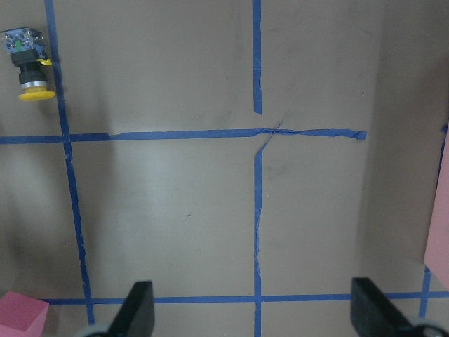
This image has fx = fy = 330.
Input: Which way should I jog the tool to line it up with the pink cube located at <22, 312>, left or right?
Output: To reach the pink cube located at <22, 312>, the hand has to go left.
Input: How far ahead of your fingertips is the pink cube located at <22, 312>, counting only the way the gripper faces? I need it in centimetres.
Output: The approach depth from the fingertips to the pink cube located at <22, 312> is about 25.3cm.
